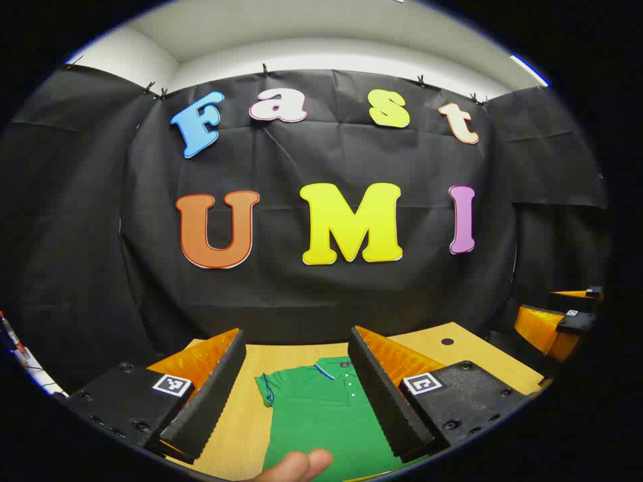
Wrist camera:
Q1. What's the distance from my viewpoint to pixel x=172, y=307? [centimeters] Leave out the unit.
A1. 62.4

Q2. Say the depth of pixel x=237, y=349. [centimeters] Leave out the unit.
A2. 11.6

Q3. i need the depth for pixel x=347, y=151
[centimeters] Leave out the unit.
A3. 69.4

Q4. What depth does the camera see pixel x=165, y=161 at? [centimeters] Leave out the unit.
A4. 60.1

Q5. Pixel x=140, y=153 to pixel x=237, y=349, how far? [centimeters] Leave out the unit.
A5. 89.5

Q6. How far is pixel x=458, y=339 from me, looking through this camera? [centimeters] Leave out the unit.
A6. 61.7

